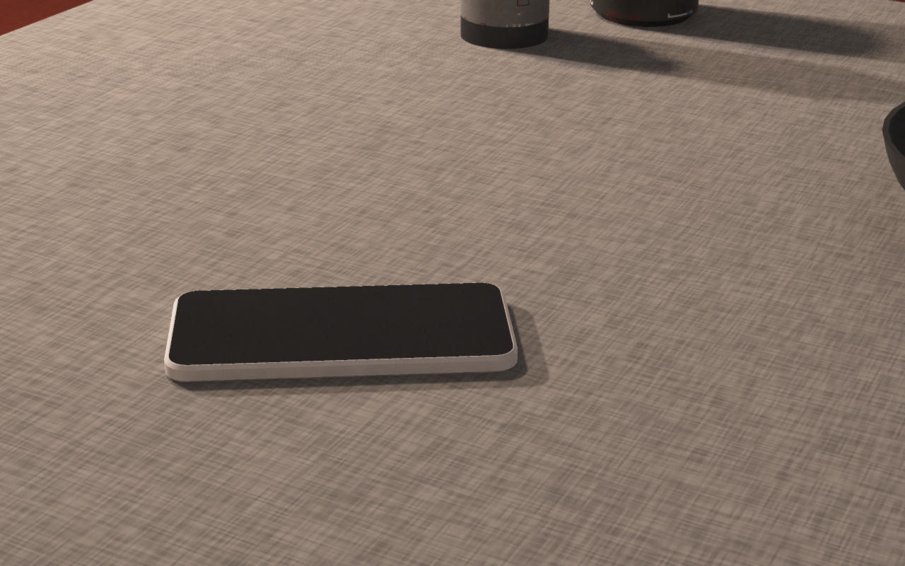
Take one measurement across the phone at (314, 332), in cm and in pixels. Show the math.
Physical size ≈ 14.6 cm
Opposite edges: (168, 337), (511, 326)
Size in the image = √((511 − 168)² + (337 − 326)²) = 343 px
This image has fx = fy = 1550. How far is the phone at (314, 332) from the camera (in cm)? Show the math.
Depth = focal length × physical size / size in the image = 1550 × 14.6 / 343 = 66.0 cm
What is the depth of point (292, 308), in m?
0.677
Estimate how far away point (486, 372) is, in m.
0.644
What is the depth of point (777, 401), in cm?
62.6
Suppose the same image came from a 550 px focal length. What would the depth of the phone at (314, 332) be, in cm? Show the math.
Depth = focal length × physical size / size in the image = 550 × 14.6 / 343 = 23.4 cm
